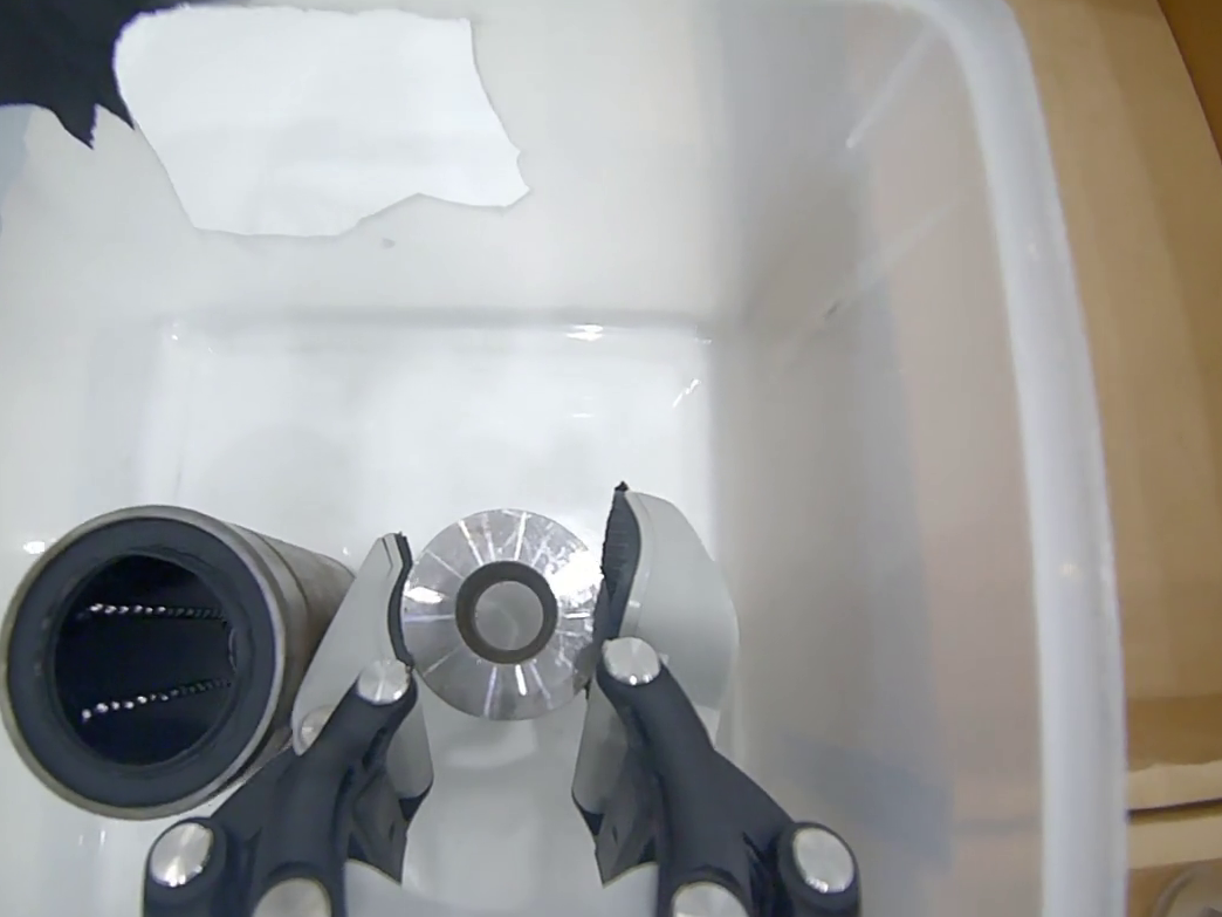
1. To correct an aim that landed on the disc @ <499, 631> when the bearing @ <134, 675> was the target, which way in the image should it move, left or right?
left
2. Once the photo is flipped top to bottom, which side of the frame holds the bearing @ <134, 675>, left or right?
left
